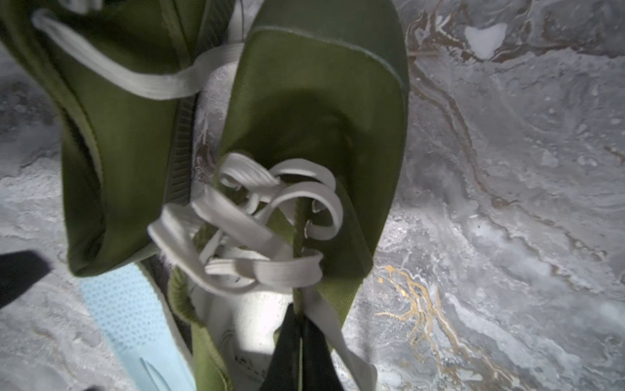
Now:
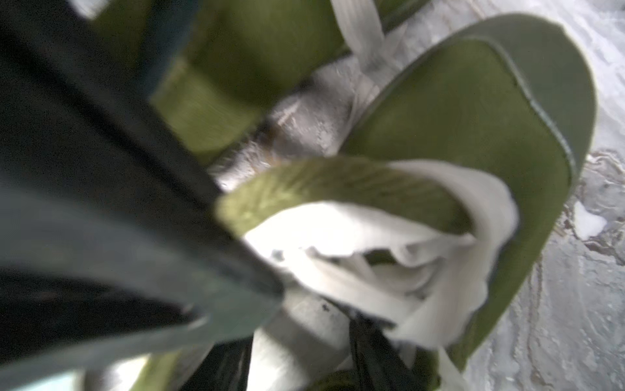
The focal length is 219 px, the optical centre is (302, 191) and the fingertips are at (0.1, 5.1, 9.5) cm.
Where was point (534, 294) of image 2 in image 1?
[463, 135]
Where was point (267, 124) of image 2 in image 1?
[198, 149]
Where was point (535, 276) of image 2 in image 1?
[456, 120]
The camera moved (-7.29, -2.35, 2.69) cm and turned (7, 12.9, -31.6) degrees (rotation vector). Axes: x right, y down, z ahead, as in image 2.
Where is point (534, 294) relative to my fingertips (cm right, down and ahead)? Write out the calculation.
Same point in image 1: (463, 135)
Lens distortion: small
With the camera's turn undone = (463, 135) rotated by (-7, -12.9, 31.6) degrees = (396, 235)
Parallax in x = 396 − 534 = -138 px
Pixels from centre = 396 − 302 = 94 px
Depth = (focal length × move right − pixels from centre × move ahead) / parallax = (219 × (-7.29) − 94 × 2.69) / (-138) = (-1596.51 − 252.86) / (-138) = -1849.37 / (-138) = 13.4 cm
Right of the camera ≈ 14.3 cm
Down from the camera ≈ 5.9 cm
From the fingertips = (right, down, depth) − fingertips = (14.3, 5.9, 13.4) − (0.1, 5.1, 9.5) = (14.2, 0.8, 3.9) cm
Is that point where the fingertips would close? no
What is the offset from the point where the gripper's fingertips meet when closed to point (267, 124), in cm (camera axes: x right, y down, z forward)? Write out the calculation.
Same point in image 1: (198, 149)
Lens distortion: small
With the camera's turn undone = (198, 149) rotated by (-7, -12.9, 31.6) degrees = (173, 105)
Parallax in x = 173 − 267 = -94 px
Pixels from centre = 173 − 302 = -129 px
Depth = (focal length × move right − pixels from centre × move ahead) / parallax = (219 × (-7.29) − (-129) × 2.69) / (-94) = (-1596.51 − (-347.01)) / (-94) = -1249.5 / (-94) = 13.3 cm
Right of the camera ≈ -2.1 cm
Down from the camera ≈ -3.8 cm
From the fingertips = (right, down, depth) − fingertips = (-2.1, -3.8, 13.3) − (0.1, 5.1, 9.5) = (-2.2, -8.9, 3.8) cm
Is that point where the fingertips would close? no
